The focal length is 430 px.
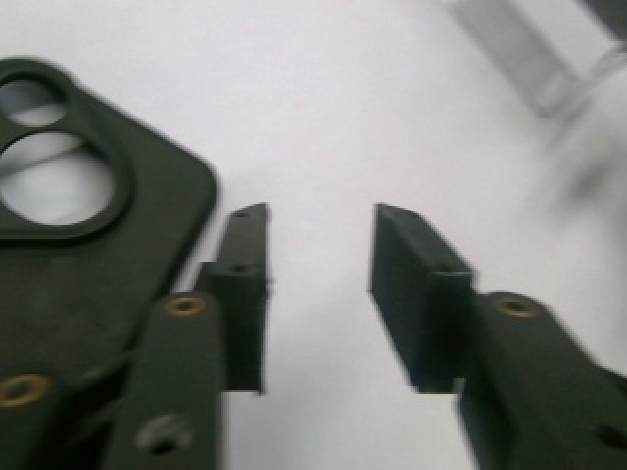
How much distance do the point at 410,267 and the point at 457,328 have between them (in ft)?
0.047

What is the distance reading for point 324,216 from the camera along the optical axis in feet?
0.552

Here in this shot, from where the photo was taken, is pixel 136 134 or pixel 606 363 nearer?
pixel 136 134

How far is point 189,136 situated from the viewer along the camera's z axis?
0.151 metres

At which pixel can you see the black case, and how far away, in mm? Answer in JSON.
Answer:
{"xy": [10, 255], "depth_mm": 98}

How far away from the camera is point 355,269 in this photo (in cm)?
16.6

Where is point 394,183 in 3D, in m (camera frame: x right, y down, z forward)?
(0.036, -0.024, 0.197)

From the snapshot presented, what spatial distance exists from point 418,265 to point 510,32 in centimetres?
30.6

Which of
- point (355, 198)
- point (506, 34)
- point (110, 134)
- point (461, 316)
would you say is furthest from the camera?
point (506, 34)

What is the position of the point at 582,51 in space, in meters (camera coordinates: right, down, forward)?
(0.226, -0.154, 0.375)

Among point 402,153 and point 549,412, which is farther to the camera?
point 402,153

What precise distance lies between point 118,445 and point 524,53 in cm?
35.6

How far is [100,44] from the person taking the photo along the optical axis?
0.148m

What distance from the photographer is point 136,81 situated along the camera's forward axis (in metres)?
0.149

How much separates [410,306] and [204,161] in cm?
8.5

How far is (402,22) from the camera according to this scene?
0.255 m

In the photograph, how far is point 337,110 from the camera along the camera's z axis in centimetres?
19.6

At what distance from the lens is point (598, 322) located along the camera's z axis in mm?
235
